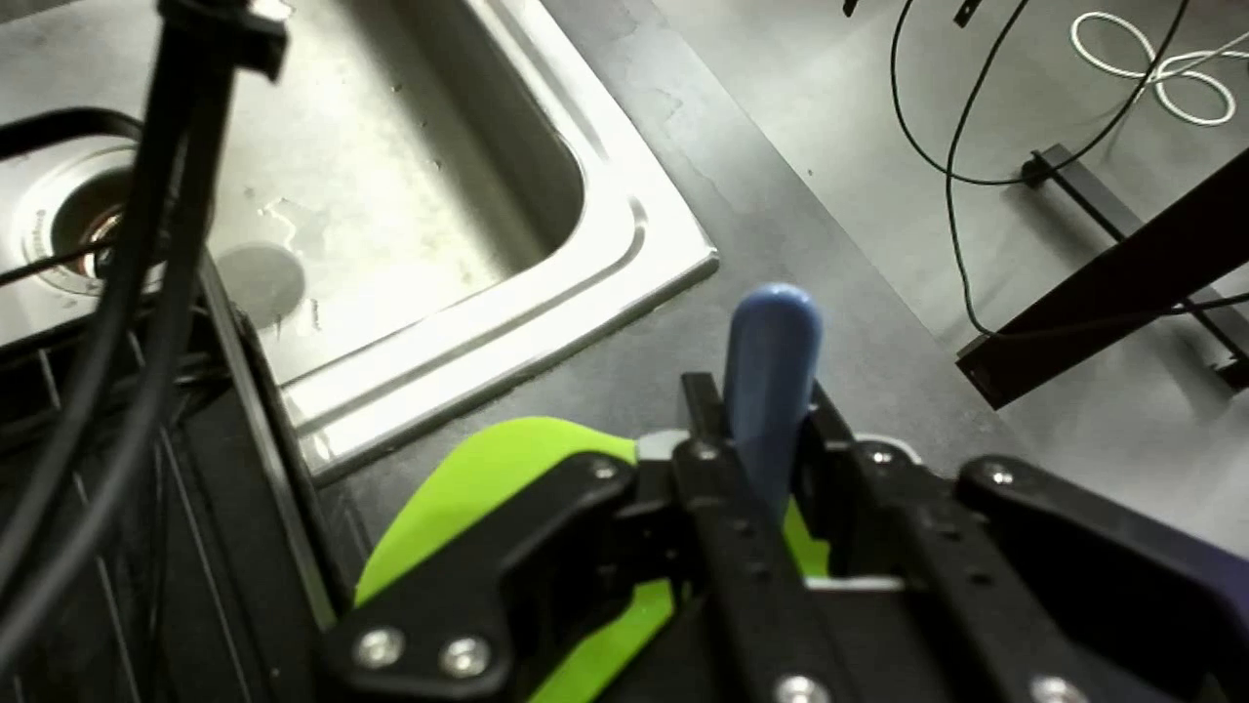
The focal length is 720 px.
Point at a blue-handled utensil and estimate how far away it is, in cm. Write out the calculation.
Pixel: (771, 371)
Edge pixels: (723, 393), (810, 405)
Size in pixels = sqrt((810 - 723)^2 + (405 - 393)^2) = 88 px
True size: about 1.8 cm
Depth = focal length * true size / size in pixels = 720 * 1.8 / 88 = 14.7 cm
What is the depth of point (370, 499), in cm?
27.8
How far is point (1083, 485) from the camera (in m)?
1.281
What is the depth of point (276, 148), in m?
0.493
